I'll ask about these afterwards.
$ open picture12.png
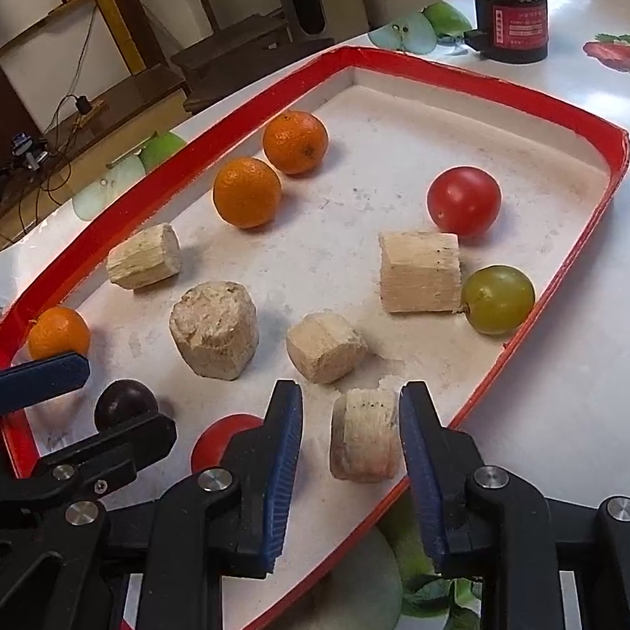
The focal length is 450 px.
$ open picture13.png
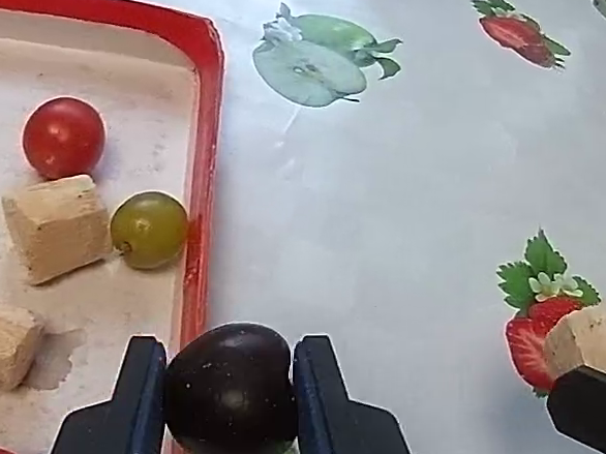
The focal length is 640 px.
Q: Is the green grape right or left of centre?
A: left
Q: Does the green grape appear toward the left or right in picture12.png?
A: right
